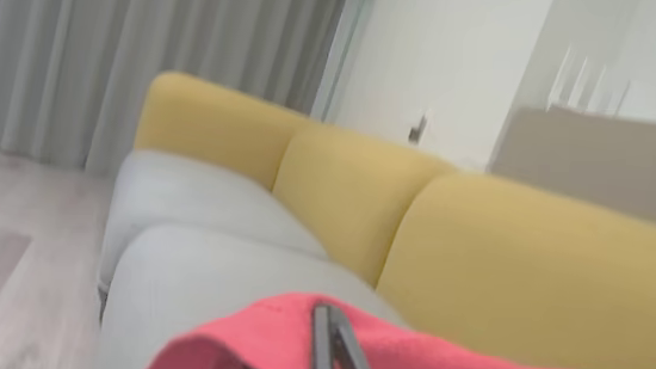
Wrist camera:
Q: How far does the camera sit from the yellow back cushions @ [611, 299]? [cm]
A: Estimated at 82.7 cm.
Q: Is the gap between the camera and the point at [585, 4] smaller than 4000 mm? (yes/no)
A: Yes.
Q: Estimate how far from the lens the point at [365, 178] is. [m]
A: The camera is 1.732 m from the point at [365, 178].
